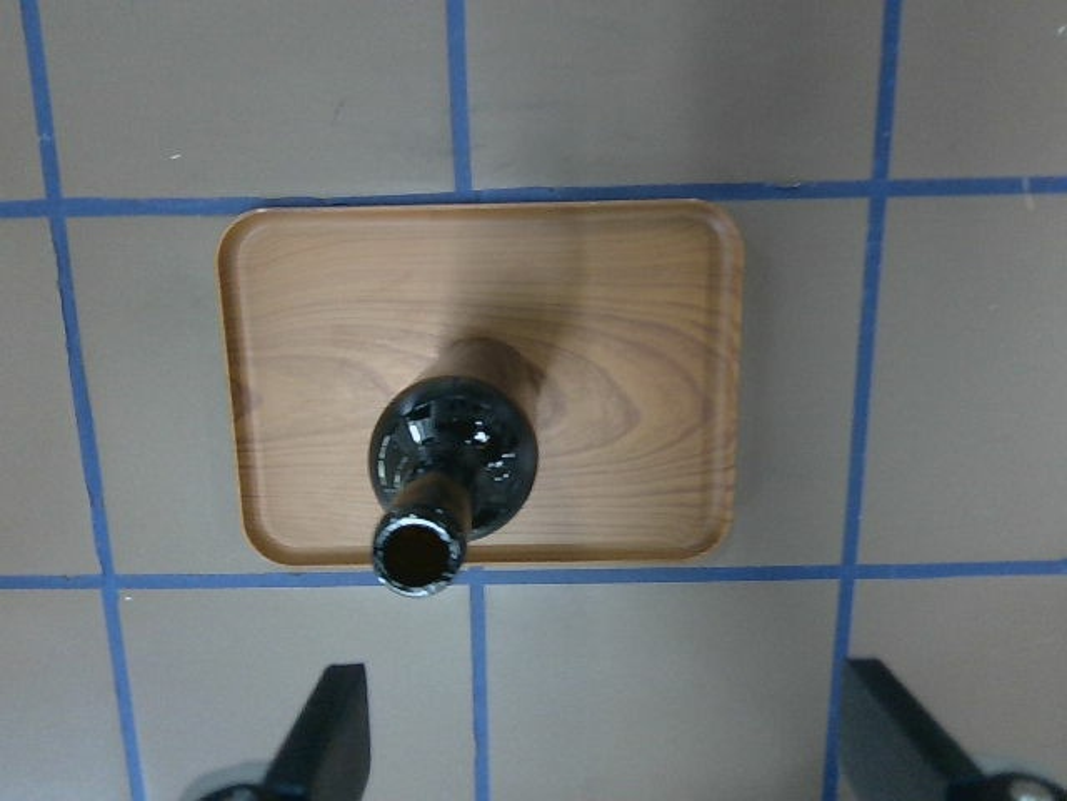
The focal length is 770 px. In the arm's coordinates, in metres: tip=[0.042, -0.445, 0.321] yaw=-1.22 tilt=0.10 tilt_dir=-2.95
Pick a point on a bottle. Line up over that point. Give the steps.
Bottle: at (454, 443)
Where the gripper would land: (565, 391)
Error right in the picture ~ -0.047 m
Error up in the picture ~ 0.013 m, after correcting for the viewing angle (in raw pixels, the point is below the landing spot)
Picture right, in the arm's axes = (cos(yaw), sin(yaw)) = (cos(-1.22), sin(-1.22)) = (0.344, -0.939)
Picture up, in the arm's axes = (-sin(yaw), cos(yaw)) = (0.939, 0.344)
Move = error right * picture right + error up * picture up = -0.047 * (0.344, -0.939) + 0.013 * (0.939, 0.344) = (-0.004, 0.049) m
New position = tip + move = (0.042, -0.445) + (-0.004, 0.049) = (0.038, -0.396) m
Length of the move = sqrt((-0.004)**2 + 0.049**2) = 0.049 m
Lined up before the move (within 0.02 m)? 0.049 >= 0.02, so no
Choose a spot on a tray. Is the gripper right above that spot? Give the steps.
Tray: at (617, 296)
Where the gripper would land: (565, 391)
Error right in the picture ~ 0.032 m
Error up in the picture ~ 0.059 m
Picture right, in the arm's axes = (cos(yaw), sin(yaw)) = (cos(-1.22), sin(-1.22)) = (0.344, -0.939)
Picture up, in the arm's axes = (-sin(yaw), cos(yaw)) = (0.939, 0.344)
Move = error right * picture right + error up * picture up = 0.032 * (0.344, -0.939) + 0.059 * (0.939, 0.344) = (0.066, -0.010) m
New position = tip + move = (0.042, -0.445) + (0.066, -0.010) = (0.108, -0.455) m
Length of the move = sqrt(0.066**2 + (-0.010)**2) = 0.067 m
Lined up (within 0.02 m)? 0.067 >= 0.02, so no
